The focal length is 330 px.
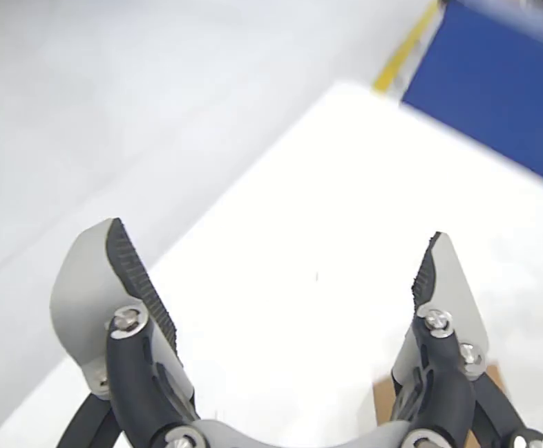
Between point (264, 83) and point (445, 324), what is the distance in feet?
6.27

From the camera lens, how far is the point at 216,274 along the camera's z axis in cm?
35.2

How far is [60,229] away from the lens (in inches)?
43.62

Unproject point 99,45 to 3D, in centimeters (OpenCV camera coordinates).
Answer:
(-88.3, -91.5, 176.0)

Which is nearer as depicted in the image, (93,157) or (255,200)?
(255,200)

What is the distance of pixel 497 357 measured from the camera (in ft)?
1.12

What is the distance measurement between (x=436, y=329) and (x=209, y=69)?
1954 mm

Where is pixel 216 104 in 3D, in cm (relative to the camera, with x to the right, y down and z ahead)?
(-26.3, -57.7, 163.5)

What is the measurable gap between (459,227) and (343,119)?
0.26 m

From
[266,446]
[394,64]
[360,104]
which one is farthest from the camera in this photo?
[394,64]

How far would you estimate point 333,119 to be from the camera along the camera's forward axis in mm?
554

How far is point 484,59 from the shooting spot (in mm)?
836

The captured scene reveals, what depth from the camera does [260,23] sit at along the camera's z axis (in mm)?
2243

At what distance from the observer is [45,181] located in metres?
1.21

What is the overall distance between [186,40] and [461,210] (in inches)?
76.38

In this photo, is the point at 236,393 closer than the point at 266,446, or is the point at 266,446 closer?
the point at 266,446

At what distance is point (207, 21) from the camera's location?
2118 mm

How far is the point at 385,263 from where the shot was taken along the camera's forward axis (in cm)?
39.6

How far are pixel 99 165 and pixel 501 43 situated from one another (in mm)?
1352

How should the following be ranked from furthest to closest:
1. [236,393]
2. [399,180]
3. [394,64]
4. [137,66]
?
[394,64], [137,66], [399,180], [236,393]

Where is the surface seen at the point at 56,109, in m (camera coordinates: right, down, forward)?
(-0.887, -0.473, 1.429)

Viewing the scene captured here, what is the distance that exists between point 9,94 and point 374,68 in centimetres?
200.5

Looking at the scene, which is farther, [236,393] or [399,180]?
[399,180]
